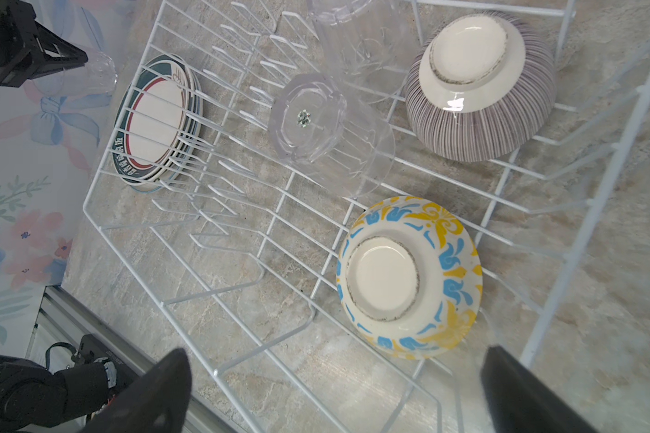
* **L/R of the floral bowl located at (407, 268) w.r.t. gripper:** right
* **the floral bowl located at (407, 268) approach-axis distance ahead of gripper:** 0.098 metres
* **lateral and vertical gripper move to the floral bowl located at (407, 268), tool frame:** right by 0.049 metres; down by 0.048 metres
